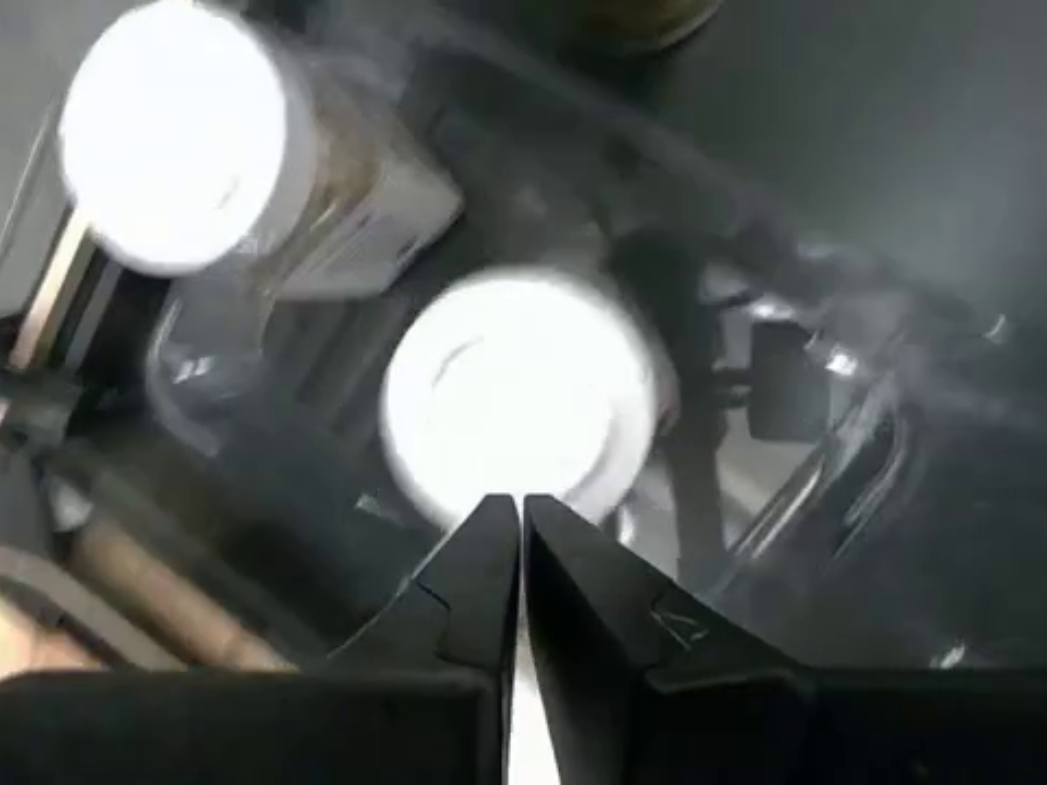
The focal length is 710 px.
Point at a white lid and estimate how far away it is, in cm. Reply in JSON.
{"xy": [190, 153], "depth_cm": 12.4}
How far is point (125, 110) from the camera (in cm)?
12.3
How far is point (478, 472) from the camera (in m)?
0.12
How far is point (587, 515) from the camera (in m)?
0.11
